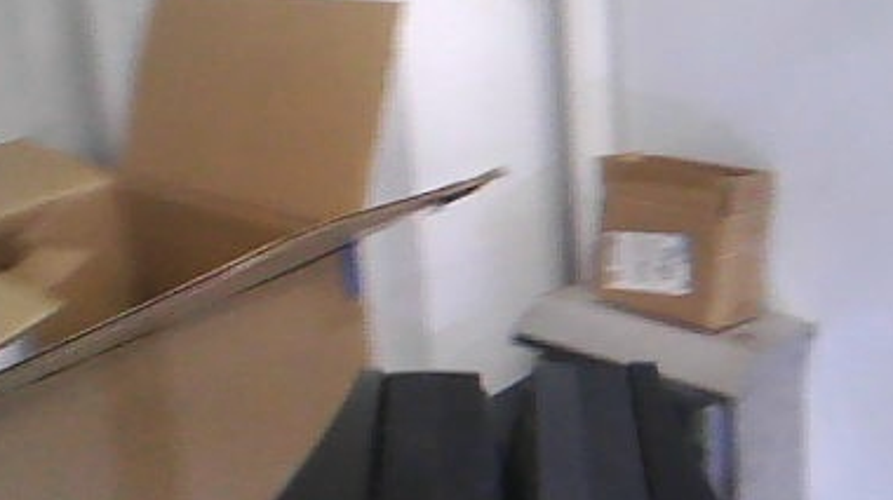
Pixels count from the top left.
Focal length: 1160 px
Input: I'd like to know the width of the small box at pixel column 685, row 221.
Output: 207 mm
